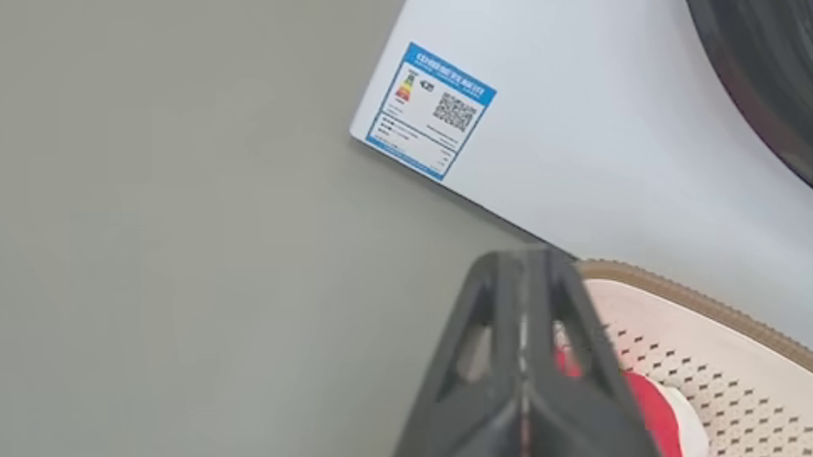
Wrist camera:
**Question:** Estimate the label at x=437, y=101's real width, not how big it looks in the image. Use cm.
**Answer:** roughly 6.7 cm

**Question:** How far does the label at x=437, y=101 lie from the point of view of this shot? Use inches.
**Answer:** Maybe 23.1 in.

